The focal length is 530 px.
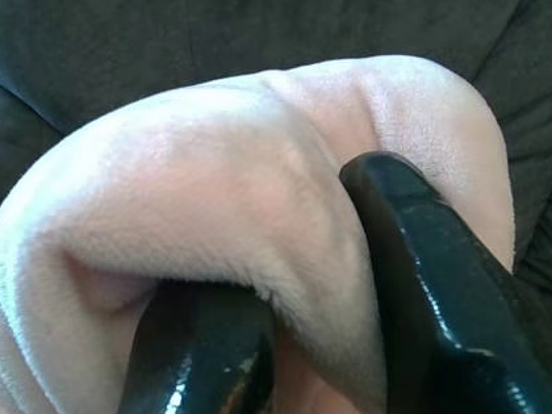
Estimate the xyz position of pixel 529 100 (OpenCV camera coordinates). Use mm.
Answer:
(240, -102, 519)

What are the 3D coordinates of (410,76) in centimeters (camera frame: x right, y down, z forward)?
(2.8, -2.7, 11.2)

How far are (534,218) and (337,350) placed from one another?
0.581 metres

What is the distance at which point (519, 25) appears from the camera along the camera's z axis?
19.44 inches

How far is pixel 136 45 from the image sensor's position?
50.4cm

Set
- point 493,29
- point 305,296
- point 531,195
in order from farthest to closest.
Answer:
point 531,195, point 493,29, point 305,296

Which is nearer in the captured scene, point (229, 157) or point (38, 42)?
point (229, 157)

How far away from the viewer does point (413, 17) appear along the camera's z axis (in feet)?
1.610

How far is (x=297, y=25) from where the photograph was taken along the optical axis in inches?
19.47

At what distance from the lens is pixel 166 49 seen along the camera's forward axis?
505 millimetres

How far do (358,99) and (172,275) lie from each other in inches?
2.41

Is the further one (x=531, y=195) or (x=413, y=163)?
(x=531, y=195)

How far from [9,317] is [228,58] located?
468 mm

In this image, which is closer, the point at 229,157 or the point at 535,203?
the point at 229,157

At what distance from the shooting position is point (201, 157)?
0.062 metres

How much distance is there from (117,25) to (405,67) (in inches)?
17.63

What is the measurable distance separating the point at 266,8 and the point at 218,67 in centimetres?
7.0

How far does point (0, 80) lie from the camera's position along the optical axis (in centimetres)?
55.4

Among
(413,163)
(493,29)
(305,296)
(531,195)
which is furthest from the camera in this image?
(531,195)

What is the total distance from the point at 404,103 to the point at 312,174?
4.6cm

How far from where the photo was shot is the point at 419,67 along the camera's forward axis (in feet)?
0.381

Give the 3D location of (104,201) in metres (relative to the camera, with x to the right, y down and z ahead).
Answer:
(-0.020, -0.001, 0.059)

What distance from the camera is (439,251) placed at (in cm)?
6.3
